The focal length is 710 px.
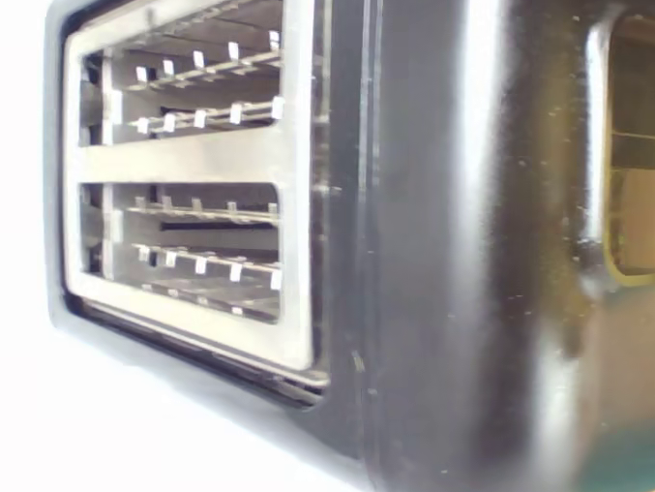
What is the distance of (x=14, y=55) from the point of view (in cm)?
58.1

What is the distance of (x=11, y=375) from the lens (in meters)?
0.524

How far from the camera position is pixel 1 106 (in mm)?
572

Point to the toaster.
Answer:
[468, 201]

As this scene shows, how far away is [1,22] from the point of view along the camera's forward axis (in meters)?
0.580

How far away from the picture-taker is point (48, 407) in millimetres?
533
